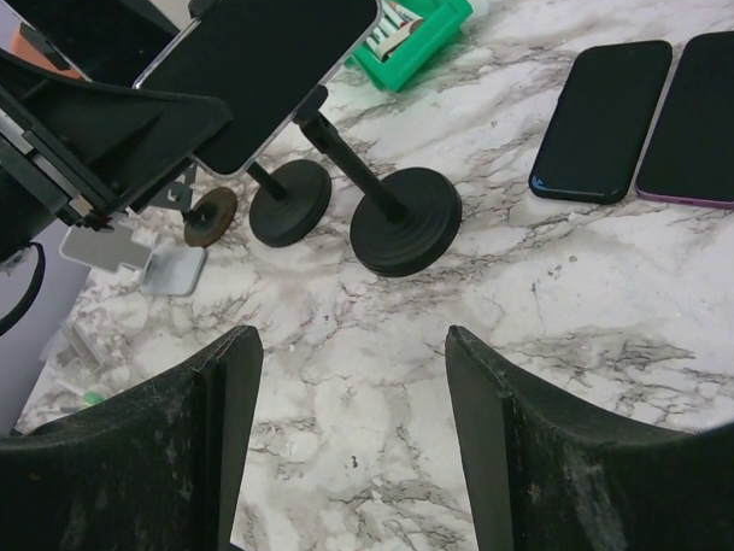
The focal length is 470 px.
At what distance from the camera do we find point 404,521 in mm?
337

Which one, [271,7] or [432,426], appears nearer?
[271,7]

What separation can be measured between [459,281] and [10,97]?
1.029 feet

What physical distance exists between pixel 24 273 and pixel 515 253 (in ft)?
2.46

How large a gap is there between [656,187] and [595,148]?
58 millimetres

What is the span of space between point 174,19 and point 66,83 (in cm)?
17.3

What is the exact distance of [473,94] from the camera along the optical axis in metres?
0.48

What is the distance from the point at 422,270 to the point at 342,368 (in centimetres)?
11.2

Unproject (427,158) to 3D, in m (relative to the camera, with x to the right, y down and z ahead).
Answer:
(0.061, -0.118, 0.475)

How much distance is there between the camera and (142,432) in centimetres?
7.4

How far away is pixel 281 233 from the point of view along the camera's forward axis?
522mm

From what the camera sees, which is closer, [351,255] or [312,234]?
[351,255]

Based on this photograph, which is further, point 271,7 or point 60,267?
point 60,267

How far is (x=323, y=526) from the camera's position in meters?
0.37

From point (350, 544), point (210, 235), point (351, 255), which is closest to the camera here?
point (350, 544)

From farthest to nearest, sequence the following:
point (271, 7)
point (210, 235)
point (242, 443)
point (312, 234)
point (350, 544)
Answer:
point (210, 235) → point (312, 234) → point (350, 544) → point (271, 7) → point (242, 443)

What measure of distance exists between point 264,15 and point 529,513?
28.6cm

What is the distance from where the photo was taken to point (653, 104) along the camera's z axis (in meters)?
0.36

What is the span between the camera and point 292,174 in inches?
21.77

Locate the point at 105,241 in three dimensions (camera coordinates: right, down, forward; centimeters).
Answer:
(-31.9, -4.1, 57.3)

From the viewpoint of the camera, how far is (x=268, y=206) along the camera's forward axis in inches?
21.60

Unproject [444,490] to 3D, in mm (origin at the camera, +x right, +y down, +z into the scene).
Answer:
(55, 152, 332)

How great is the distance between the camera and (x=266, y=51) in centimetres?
27.5
